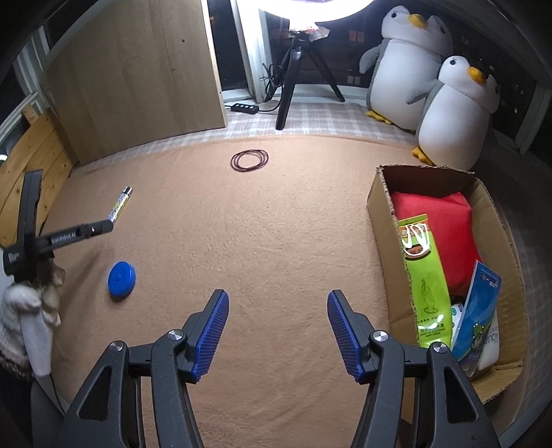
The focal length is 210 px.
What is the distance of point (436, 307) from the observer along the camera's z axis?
13.3 cm

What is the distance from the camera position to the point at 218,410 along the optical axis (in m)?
0.156

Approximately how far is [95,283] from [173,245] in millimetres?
163

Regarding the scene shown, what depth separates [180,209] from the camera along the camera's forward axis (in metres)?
0.282

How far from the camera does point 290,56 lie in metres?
0.269

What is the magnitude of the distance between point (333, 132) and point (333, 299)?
32.3cm

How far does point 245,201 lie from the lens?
27.3 centimetres

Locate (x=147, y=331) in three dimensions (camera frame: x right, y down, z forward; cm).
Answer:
(-15.4, 11.0, 20.2)

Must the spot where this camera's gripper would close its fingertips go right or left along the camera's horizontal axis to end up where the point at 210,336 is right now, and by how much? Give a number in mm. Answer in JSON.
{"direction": "left", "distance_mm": 30}

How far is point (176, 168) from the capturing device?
331 millimetres

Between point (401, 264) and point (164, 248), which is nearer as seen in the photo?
point (401, 264)

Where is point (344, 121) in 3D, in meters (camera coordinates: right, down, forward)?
(0.130, -0.226, 0.351)

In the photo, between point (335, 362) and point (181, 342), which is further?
point (335, 362)

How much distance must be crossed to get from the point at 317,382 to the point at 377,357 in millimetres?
134

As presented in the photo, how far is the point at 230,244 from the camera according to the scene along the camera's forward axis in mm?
245

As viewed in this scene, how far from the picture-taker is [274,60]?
31.9 cm

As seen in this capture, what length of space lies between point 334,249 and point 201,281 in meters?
0.152

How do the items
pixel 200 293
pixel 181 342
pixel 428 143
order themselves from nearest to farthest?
pixel 181 342 → pixel 200 293 → pixel 428 143

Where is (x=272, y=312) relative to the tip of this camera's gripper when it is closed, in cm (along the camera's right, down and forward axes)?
(-0.6, 3.6, 7.4)

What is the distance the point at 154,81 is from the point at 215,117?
165 millimetres

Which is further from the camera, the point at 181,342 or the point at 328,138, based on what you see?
the point at 328,138

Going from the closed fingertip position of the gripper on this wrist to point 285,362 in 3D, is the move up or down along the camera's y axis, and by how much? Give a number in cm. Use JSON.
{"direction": "down", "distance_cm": 8.0}

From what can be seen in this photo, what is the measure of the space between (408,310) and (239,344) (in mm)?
157

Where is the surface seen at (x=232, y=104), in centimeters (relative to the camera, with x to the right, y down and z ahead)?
(-10.8, -32.4, 42.9)

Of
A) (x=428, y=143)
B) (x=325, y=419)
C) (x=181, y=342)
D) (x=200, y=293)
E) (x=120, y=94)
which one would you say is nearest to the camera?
(x=181, y=342)

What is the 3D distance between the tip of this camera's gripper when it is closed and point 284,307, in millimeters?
82

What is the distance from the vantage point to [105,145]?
15.70 inches
